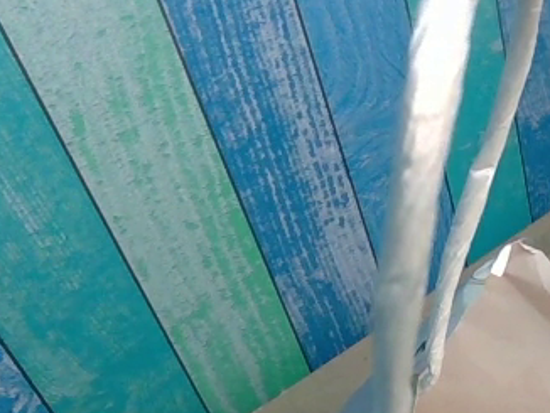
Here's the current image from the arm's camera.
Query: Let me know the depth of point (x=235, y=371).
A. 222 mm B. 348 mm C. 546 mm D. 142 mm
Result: C.
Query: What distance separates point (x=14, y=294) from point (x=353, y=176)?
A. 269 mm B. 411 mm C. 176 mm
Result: A.
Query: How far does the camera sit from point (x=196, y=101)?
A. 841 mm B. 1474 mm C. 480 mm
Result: C.
